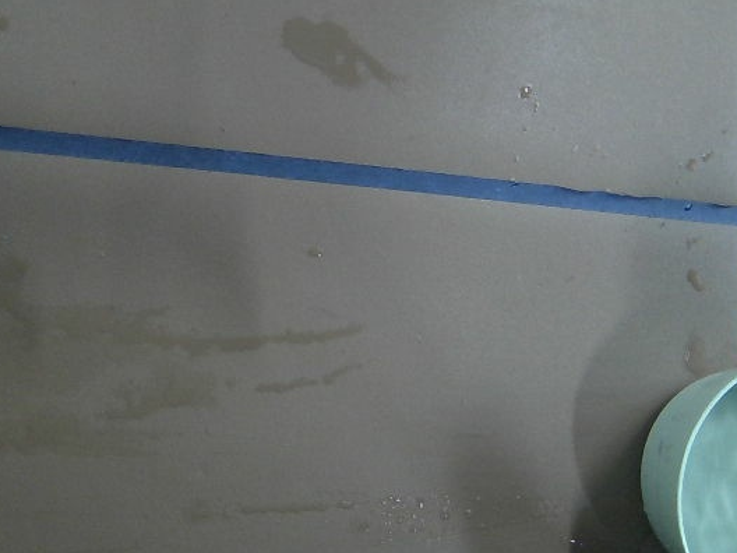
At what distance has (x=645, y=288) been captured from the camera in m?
0.31

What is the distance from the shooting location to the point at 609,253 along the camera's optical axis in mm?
311

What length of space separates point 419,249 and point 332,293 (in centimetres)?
4.4

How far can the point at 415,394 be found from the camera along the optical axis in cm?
28.9

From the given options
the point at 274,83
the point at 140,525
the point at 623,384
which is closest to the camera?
the point at 140,525

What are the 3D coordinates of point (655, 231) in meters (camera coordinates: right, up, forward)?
(0.137, 0.022, 0.316)

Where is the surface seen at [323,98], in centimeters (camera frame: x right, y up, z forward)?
(-2.0, 7.9, 28.9)

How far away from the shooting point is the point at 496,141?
0.996ft

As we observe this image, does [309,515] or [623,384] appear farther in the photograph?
[623,384]

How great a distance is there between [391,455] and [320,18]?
196 mm

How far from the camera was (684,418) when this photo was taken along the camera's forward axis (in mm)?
280

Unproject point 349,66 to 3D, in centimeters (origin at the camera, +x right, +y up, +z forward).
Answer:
(-0.9, 9.4, 29.2)

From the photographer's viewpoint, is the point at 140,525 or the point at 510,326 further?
the point at 510,326

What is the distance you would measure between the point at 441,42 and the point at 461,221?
8.3 centimetres

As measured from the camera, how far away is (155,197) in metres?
0.27

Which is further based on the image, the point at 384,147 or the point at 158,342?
the point at 384,147

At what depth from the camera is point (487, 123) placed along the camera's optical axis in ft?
0.99

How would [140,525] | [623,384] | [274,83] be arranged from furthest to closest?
[623,384] → [274,83] → [140,525]

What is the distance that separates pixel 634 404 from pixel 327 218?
168mm

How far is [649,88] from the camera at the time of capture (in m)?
0.32

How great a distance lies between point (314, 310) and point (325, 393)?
3.6 cm

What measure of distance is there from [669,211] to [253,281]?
20.1cm

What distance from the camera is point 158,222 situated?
10.71 inches
